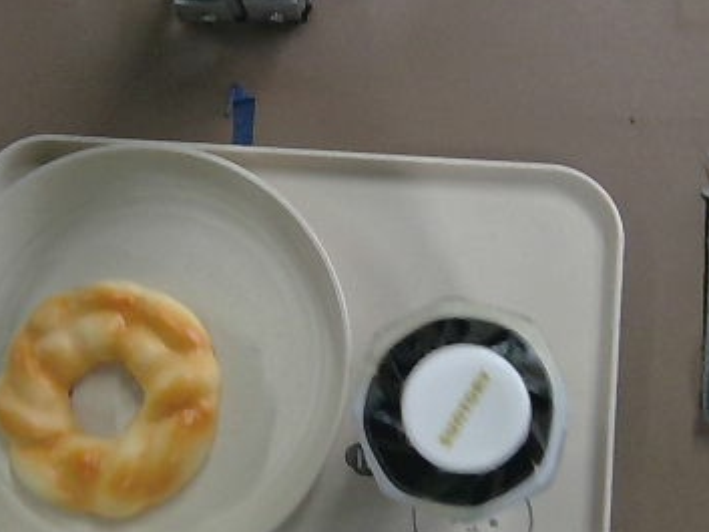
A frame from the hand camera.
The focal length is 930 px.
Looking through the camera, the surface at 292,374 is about 42.7 cm away.
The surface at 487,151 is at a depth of 44.4 cm.
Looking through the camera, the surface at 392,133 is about 44.8 cm away.
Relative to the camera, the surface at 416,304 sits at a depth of 43.4 cm.
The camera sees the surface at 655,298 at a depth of 42.7 cm.
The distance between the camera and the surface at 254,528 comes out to 40.1 cm.
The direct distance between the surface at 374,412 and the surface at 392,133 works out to 20.4 cm.
